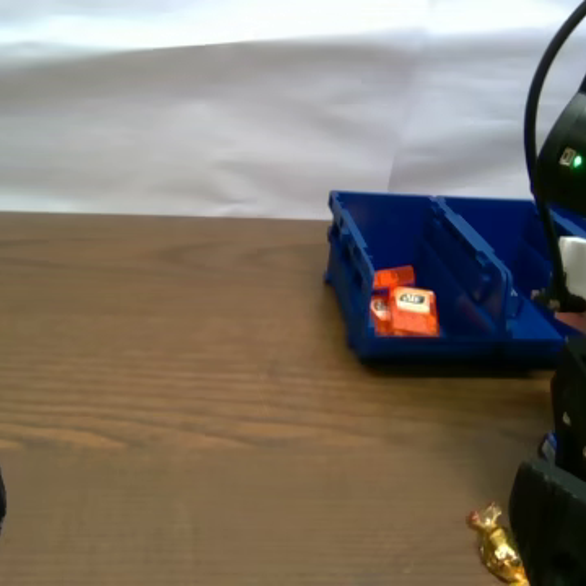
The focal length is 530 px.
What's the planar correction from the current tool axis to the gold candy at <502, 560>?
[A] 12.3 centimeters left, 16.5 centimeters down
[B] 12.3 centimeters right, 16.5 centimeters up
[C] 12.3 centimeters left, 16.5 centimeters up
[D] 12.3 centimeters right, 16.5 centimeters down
[D] 12.3 centimeters right, 16.5 centimeters down
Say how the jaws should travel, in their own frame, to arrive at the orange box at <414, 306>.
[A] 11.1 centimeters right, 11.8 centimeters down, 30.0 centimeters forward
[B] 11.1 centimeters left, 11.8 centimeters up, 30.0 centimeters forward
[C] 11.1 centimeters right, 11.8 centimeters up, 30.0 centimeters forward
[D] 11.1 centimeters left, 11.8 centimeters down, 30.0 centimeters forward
[A] 11.1 centimeters right, 11.8 centimeters down, 30.0 centimeters forward
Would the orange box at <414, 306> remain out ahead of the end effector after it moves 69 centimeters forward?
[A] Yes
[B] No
[B] No
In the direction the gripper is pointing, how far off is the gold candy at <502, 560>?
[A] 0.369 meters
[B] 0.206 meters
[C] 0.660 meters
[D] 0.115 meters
[D] 0.115 meters
